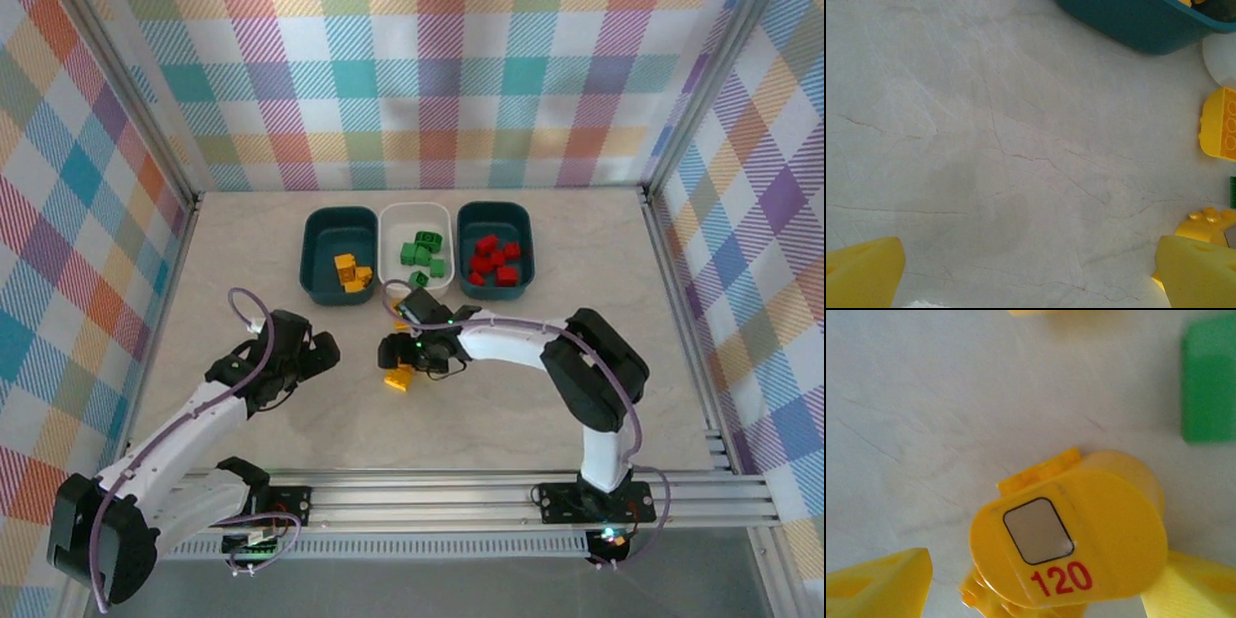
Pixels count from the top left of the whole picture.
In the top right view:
Prompt: Calculate the gripper-frame translation, excluding approach, that aligns the gripper with the dark teal plastic tub at (1146, 22).
Response: Right 8.5 cm, then up 7.9 cm.

Prompt: What's the approach distance from the fingertips to the dark teal plastic tub at (1146, 22)?
Response: 13.3 cm.

